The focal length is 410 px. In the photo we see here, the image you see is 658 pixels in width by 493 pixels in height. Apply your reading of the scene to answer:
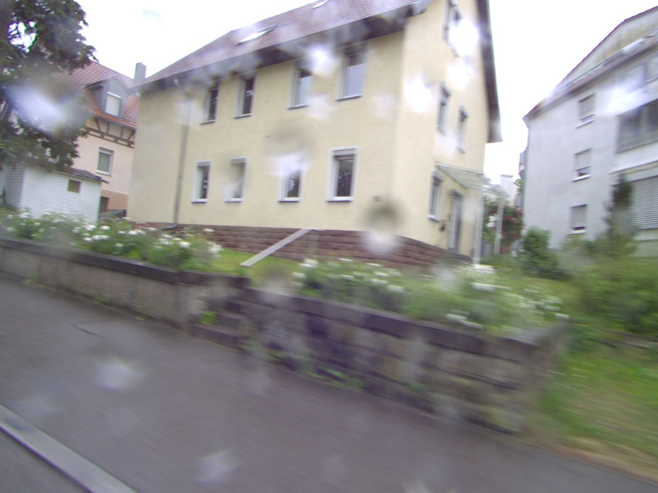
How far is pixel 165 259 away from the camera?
6.57m

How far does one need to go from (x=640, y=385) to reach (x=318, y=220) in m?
8.45

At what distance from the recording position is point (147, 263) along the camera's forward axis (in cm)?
675

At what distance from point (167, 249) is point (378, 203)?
588 centimetres

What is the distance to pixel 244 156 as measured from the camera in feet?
46.4

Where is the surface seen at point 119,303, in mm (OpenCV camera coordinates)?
(-3446, 910, 6835)

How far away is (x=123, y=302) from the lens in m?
6.78

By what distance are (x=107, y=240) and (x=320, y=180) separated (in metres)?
6.19

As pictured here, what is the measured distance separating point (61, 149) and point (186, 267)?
12.3 meters

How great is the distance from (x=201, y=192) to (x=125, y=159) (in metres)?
11.7

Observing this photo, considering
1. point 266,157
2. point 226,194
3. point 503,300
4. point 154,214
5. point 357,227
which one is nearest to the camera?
point 503,300

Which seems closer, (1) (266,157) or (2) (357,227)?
(2) (357,227)

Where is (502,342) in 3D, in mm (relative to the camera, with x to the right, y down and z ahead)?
(1557, 828, 3559)

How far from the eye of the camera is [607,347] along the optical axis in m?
7.22

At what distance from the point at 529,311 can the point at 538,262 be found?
424 inches

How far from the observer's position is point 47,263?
811cm

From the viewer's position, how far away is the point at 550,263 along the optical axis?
13.4 meters

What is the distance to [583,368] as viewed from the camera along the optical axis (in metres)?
6.05

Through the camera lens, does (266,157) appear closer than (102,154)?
Yes

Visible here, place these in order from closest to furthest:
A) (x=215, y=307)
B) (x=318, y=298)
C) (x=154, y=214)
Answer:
1. (x=318, y=298)
2. (x=215, y=307)
3. (x=154, y=214)

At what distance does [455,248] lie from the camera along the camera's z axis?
50.2 ft

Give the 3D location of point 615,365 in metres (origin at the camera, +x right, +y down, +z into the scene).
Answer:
(4.87, 1.93, 6.64)
